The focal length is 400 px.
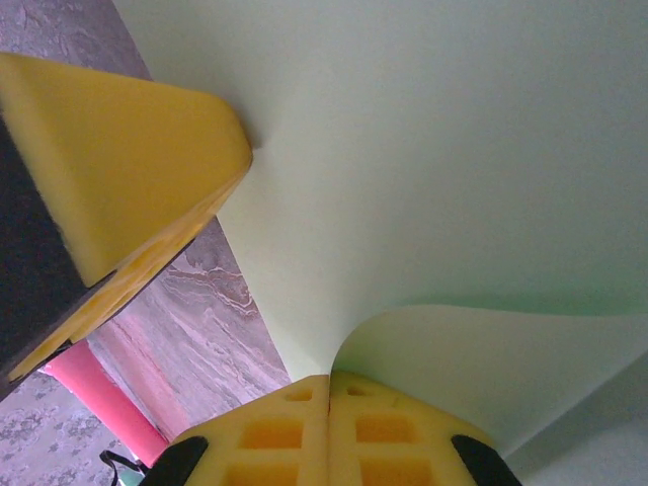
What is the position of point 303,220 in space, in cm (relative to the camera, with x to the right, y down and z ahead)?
(-0.5, -0.5, 8.5)

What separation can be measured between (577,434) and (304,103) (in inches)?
2.81

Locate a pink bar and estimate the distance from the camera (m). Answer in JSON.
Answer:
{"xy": [101, 397], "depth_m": 0.340}

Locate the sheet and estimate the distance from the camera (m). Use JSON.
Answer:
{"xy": [435, 153], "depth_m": 0.058}

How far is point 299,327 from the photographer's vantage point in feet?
0.345

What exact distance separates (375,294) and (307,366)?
0.043 meters

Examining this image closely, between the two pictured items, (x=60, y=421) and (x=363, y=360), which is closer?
(x=363, y=360)

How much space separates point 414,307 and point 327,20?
5.0cm

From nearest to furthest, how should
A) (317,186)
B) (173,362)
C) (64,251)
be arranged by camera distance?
(64,251), (317,186), (173,362)

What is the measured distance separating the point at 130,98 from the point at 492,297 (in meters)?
0.066

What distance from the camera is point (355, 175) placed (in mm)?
70

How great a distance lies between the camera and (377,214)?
0.231 feet

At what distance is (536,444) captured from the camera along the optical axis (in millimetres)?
69

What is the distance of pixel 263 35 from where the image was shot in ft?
0.231

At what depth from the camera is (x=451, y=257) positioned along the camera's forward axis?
64 millimetres

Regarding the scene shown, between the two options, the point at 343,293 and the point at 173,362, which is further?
the point at 173,362

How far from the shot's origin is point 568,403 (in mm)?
61

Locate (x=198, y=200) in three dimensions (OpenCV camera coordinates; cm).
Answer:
(-2.2, -0.8, 7.0)

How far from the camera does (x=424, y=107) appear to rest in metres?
0.056
